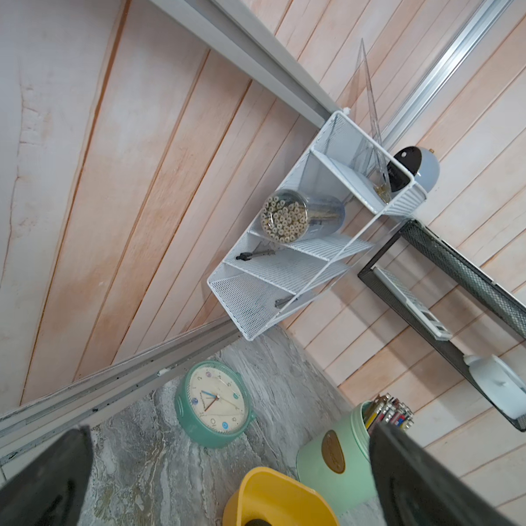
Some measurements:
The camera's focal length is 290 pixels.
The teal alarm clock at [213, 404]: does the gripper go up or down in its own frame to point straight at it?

down

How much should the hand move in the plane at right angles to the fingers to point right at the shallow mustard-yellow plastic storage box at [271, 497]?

right by 5.7 cm, then down by 35.4 cm

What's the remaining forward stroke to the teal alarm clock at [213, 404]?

26.1 cm

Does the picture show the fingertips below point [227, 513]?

no

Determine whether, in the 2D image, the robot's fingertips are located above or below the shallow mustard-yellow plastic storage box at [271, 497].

above

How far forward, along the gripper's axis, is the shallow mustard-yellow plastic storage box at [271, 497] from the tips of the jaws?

16.4 cm

